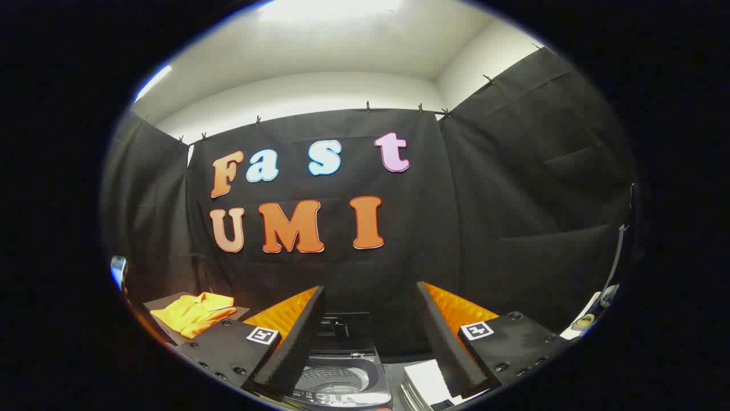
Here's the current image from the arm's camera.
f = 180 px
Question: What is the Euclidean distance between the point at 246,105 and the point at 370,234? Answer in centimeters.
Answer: around 167.3 cm

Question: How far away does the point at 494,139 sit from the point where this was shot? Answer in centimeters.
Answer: around 77.9 cm

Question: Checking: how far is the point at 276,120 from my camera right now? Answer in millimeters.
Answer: around 1024 mm

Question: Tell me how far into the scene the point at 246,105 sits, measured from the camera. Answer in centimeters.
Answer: around 109.2 cm

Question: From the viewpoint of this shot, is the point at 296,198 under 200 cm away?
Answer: yes

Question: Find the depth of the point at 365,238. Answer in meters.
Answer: around 0.976 m

